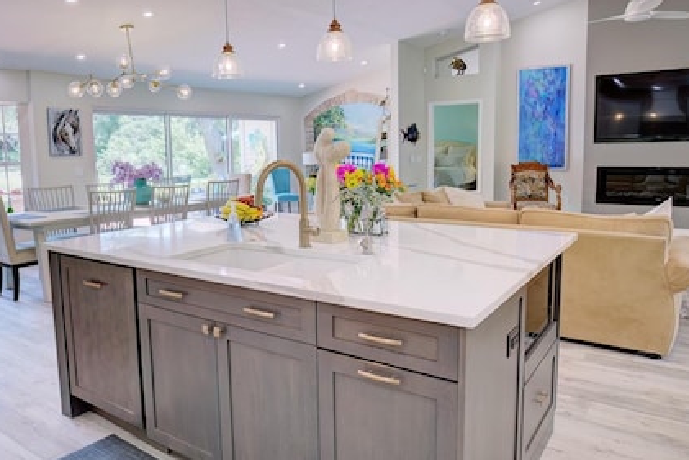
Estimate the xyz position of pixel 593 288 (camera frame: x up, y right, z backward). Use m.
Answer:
(-0.38, 1.60, -3.56)

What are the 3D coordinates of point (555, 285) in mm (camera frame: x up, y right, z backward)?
(-234, 890, -2314)

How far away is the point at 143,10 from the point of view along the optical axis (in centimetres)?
442

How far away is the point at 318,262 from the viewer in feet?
6.97

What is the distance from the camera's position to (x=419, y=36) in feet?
23.3

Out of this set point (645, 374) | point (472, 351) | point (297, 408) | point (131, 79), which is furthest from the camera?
point (131, 79)

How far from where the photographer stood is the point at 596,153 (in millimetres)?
7628

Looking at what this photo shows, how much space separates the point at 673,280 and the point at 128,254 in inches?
124

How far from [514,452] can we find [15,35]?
5.24 metres

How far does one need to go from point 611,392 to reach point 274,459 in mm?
2073

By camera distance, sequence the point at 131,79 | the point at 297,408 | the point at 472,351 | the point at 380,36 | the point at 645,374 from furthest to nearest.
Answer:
the point at 380,36, the point at 131,79, the point at 645,374, the point at 297,408, the point at 472,351

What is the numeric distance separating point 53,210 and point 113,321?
3.81 metres

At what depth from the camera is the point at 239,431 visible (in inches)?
74.3

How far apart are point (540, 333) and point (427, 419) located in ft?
2.82

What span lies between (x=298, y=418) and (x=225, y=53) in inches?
82.0

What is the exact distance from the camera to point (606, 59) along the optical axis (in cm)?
744

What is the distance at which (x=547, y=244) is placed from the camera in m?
2.28

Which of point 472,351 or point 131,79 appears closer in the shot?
point 472,351

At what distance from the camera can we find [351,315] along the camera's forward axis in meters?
1.56

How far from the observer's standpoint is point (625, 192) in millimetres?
7481

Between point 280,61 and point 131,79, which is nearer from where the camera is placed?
point 131,79

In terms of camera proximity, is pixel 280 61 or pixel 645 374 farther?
pixel 280 61

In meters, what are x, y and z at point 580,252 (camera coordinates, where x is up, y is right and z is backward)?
(-0.14, 1.52, -3.55)
